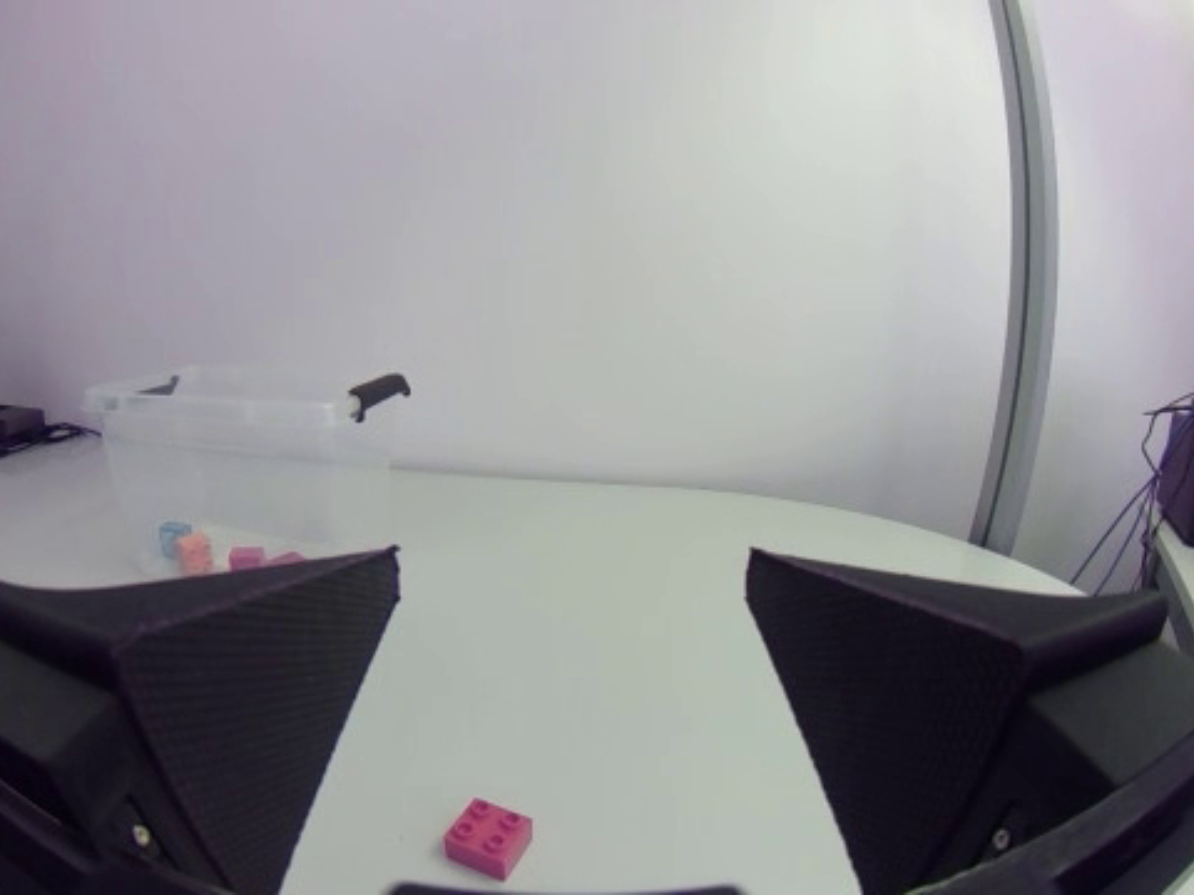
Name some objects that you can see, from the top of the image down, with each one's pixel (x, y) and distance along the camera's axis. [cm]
clear plastic bin: [277, 463]; 36.7 cm
pink toy brick: [195, 555]; 39.9 cm
pink toy brick: [488, 839]; 20.6 cm

